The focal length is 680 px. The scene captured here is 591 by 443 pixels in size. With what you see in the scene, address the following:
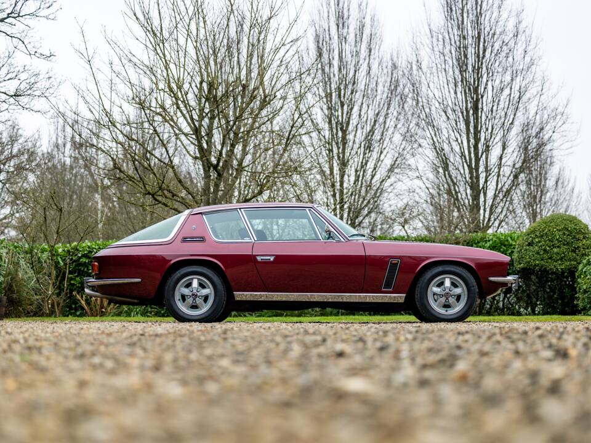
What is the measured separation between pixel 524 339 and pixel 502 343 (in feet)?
1.13

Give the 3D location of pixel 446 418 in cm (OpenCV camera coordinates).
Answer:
(55, 71, 245)

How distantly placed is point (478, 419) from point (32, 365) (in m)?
2.65

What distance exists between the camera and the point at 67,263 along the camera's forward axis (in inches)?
527

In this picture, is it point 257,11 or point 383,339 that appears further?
point 257,11

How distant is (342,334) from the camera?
17.3ft

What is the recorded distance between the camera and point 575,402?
2.71 metres

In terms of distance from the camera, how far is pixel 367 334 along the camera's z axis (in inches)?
205

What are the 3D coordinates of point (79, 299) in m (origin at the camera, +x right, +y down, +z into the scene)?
(-4.25, 1.53, 13.31)

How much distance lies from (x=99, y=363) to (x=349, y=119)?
16523 mm

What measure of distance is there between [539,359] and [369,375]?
1.14 m

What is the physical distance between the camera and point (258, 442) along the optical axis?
7.11ft

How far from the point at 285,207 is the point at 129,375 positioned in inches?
199

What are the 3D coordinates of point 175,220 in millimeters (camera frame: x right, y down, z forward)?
(-1496, -12, 8445)

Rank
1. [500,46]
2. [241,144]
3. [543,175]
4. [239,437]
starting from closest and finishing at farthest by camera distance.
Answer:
1. [239,437]
2. [241,144]
3. [500,46]
4. [543,175]

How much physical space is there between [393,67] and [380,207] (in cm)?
418

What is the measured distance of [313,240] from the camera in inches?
318

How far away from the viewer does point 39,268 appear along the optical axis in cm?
1373

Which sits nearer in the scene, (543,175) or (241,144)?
(241,144)

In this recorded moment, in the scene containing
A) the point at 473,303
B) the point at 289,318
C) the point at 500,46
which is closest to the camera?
the point at 473,303

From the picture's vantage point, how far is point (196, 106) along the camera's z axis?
13352 millimetres

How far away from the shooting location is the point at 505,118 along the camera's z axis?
20.5 meters

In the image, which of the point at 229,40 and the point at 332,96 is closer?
the point at 229,40
